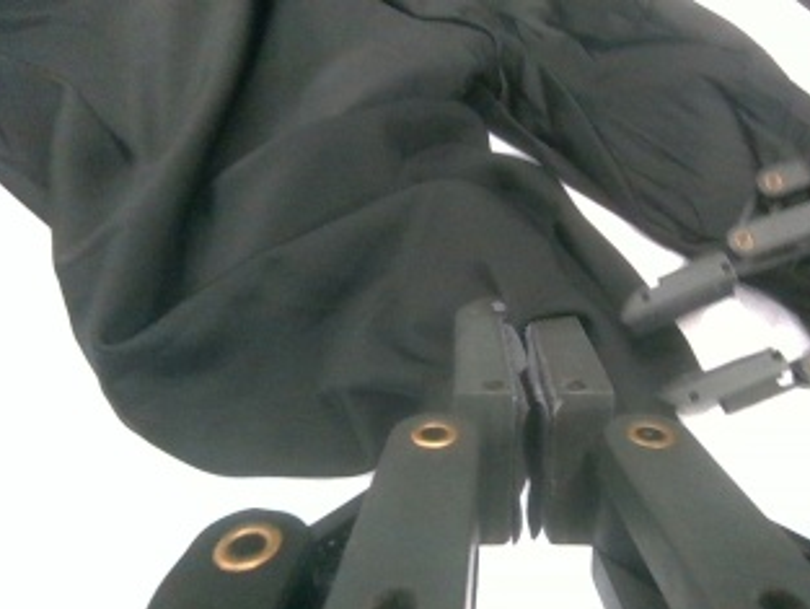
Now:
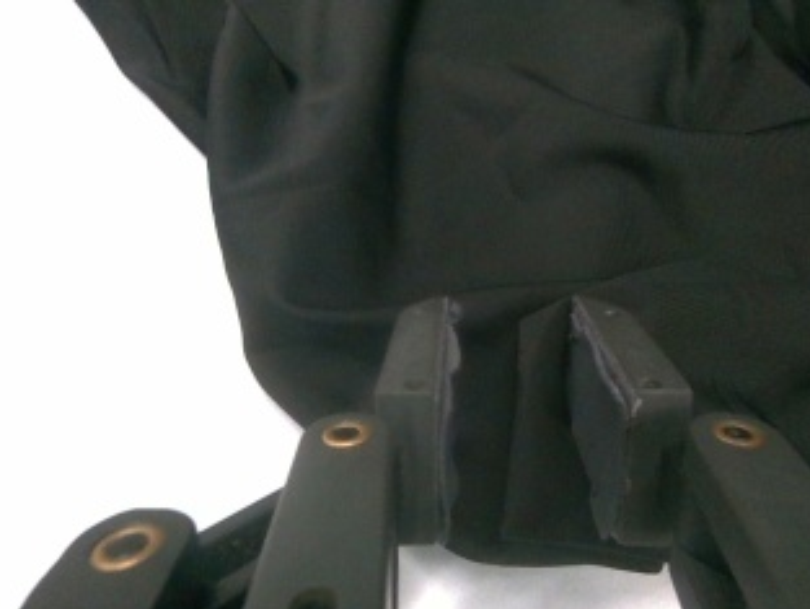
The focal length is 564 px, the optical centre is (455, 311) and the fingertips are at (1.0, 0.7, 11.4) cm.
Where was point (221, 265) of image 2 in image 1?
[69, 329]
